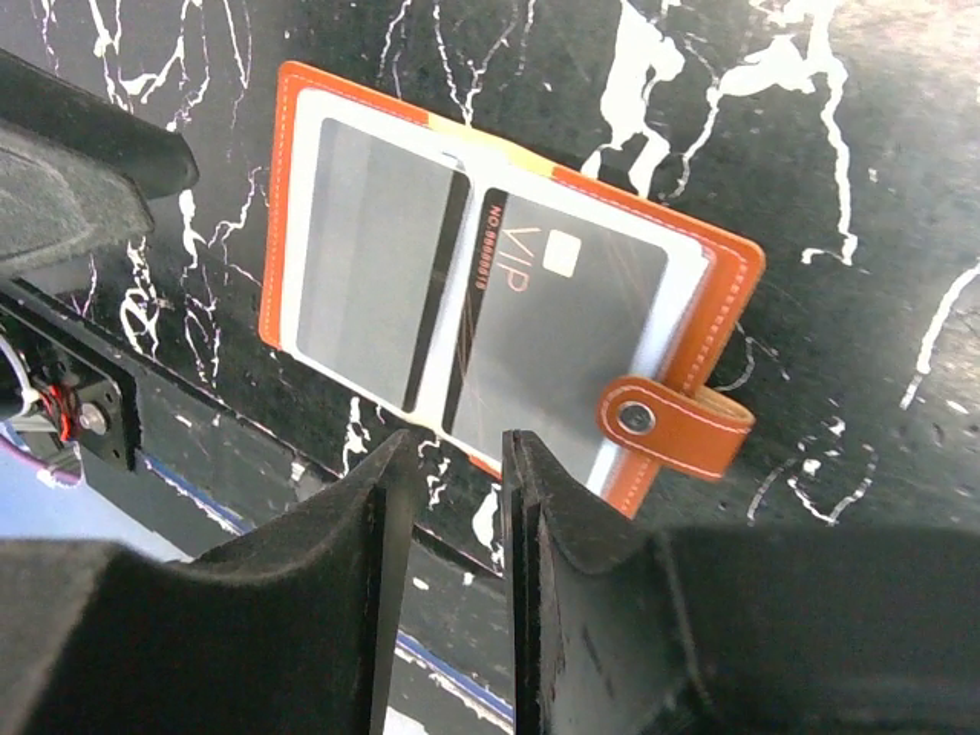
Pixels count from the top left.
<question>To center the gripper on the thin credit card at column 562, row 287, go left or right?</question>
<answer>right</answer>
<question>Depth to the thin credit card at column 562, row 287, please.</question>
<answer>About 16.3 cm.</answer>
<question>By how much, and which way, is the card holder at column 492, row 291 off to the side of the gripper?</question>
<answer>From here, 0.9 cm right.</answer>
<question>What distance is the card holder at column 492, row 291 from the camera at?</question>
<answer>17.5 cm from the camera.</answer>
